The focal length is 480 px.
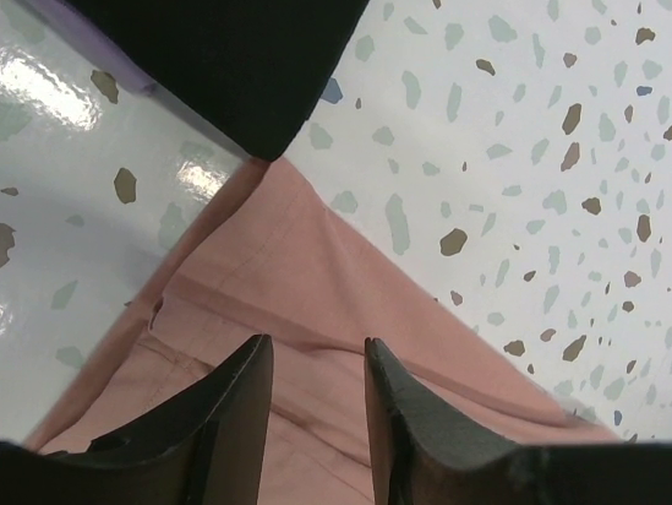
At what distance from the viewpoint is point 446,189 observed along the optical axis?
0.259m

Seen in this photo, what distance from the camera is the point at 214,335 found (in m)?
0.214

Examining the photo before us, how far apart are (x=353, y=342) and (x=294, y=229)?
70 millimetres

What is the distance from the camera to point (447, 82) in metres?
0.248

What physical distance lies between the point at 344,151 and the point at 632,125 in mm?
215

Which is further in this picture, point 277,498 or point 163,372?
point 277,498

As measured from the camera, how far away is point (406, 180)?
24.7cm

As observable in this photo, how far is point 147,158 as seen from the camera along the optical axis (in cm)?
19.3

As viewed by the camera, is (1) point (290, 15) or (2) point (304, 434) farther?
(2) point (304, 434)

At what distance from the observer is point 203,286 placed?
0.207m

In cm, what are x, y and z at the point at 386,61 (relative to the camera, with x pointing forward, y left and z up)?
(23.1, -2.4, 9.1)

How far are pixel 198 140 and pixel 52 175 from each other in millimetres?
57

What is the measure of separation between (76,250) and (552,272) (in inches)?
10.63

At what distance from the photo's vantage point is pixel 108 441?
7.1 cm

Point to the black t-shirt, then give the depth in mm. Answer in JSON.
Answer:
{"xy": [213, 30], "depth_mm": 165}

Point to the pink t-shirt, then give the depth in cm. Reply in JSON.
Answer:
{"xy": [311, 256], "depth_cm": 22.3}

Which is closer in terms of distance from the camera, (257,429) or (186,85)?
(257,429)

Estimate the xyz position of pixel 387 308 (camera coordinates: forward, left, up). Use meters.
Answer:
(0.251, -0.027, -0.030)

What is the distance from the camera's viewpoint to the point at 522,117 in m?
0.273
